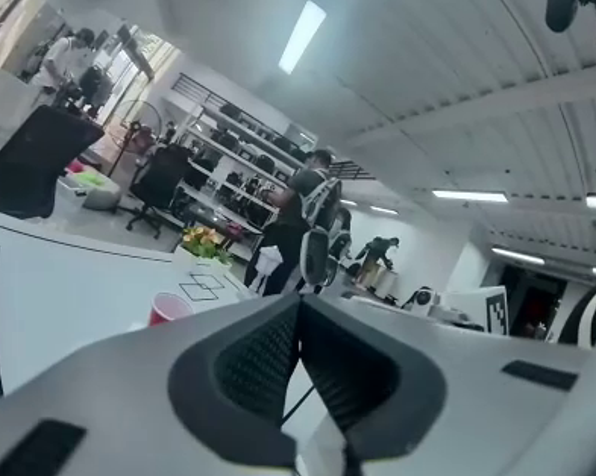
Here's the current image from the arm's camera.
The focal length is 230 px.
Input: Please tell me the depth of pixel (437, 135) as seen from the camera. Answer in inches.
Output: 98.9 in.
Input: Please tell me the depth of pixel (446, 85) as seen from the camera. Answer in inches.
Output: 66.4 in.
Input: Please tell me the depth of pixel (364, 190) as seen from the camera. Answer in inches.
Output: 203.2 in.
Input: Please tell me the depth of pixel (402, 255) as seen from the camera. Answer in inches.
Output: 206.0 in.
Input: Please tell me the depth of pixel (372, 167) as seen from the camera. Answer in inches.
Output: 166.9 in.
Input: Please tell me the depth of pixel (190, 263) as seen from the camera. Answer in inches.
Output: 24.3 in.
